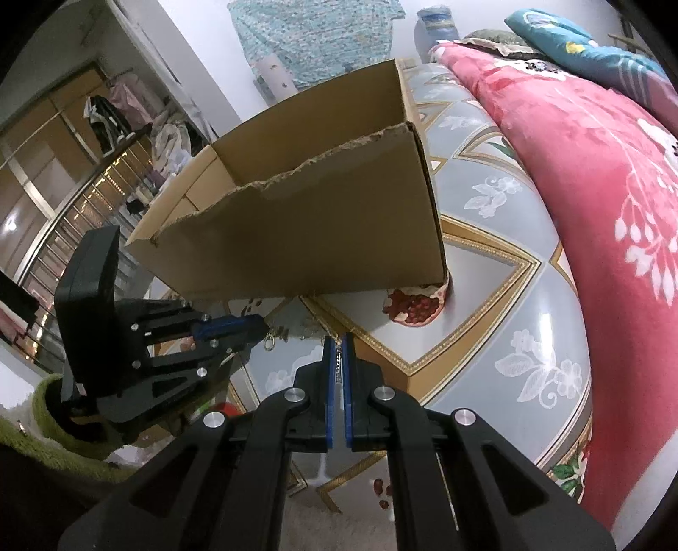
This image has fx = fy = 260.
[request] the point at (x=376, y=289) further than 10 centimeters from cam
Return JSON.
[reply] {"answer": true}
